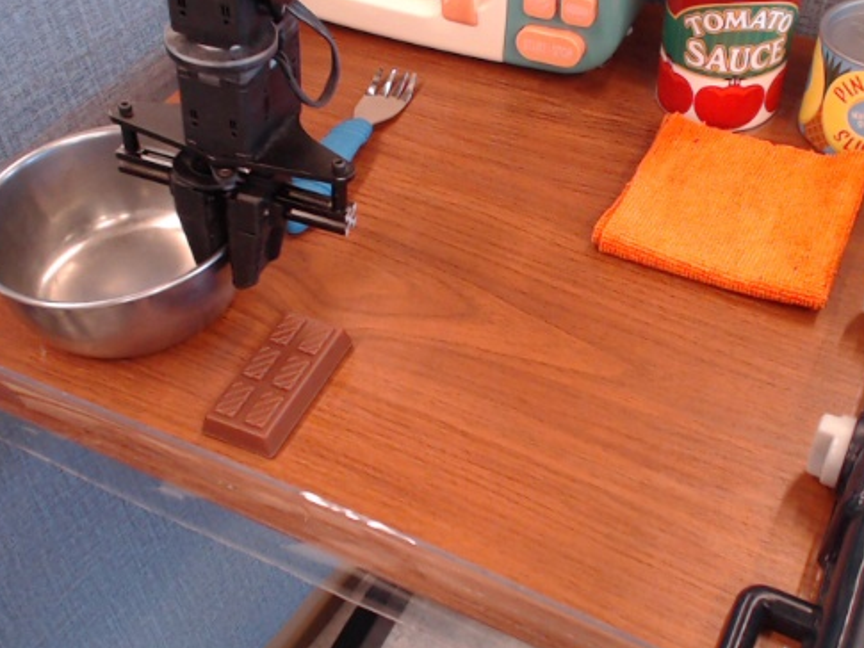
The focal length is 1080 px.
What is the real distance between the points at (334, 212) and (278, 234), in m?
0.05
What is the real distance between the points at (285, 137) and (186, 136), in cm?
3.8
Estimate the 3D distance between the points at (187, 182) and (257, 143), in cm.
3.5
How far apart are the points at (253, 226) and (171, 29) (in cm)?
8.1
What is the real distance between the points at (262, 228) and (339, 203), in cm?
3.3
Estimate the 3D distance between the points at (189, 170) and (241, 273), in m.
0.05
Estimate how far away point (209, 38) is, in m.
0.38
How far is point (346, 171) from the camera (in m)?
0.41
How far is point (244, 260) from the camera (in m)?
0.44
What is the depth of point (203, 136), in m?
0.41
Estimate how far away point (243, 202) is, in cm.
42.2
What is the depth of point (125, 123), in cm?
42.7
